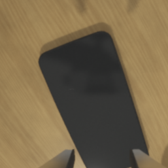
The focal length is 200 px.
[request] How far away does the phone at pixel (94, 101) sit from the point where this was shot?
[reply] 18.9cm.
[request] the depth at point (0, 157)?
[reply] 22.5cm.
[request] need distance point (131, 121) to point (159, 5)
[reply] 11.7cm.
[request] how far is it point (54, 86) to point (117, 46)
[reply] 7.0cm.
